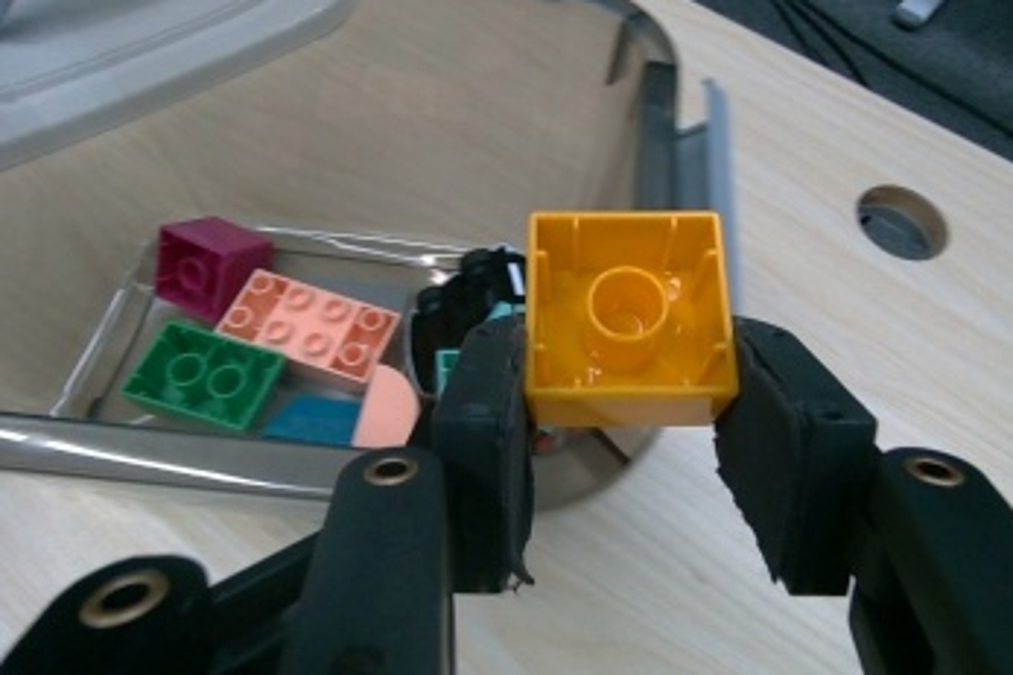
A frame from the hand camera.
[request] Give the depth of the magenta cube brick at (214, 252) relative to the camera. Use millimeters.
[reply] 250 mm
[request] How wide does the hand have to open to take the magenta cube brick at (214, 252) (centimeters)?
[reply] 3.6 cm
